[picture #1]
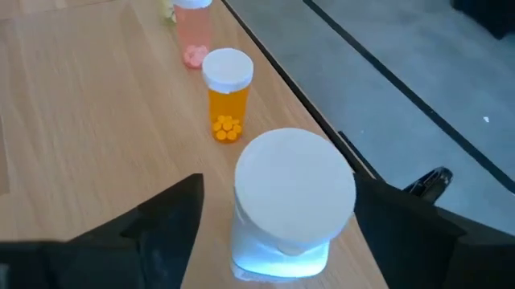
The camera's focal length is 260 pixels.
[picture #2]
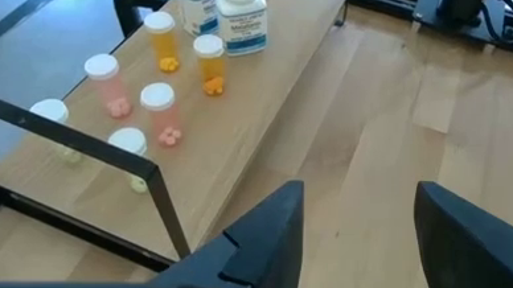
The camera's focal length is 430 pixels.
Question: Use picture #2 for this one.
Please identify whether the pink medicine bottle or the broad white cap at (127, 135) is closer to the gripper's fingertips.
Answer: The broad white cap

